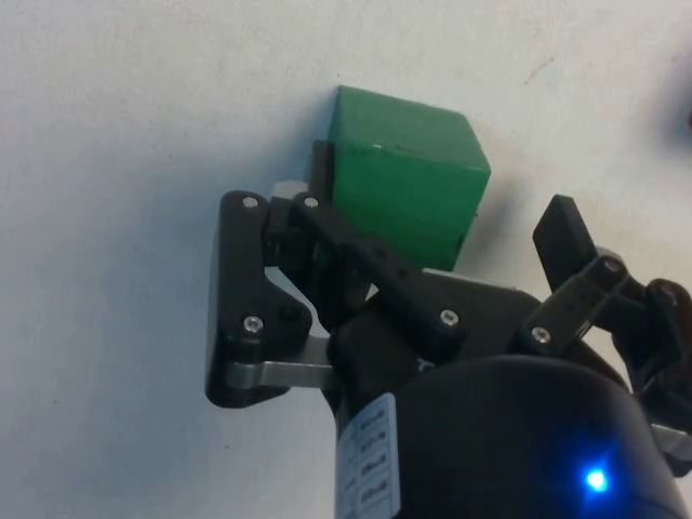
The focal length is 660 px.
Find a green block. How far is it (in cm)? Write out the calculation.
Location: (412, 170)
Opposite edges: (336, 165), (480, 199)
Size in the image = sqrt((480 - 336)^2 + (199 - 165)^2) = 148 px
Real size ≈ 4.8 cm
Depth = focal length * real size / size in the image = 660 * 4.8 / 148 = 21.4 cm
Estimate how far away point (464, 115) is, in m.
0.256
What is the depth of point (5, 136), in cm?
25.2
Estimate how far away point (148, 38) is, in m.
0.235
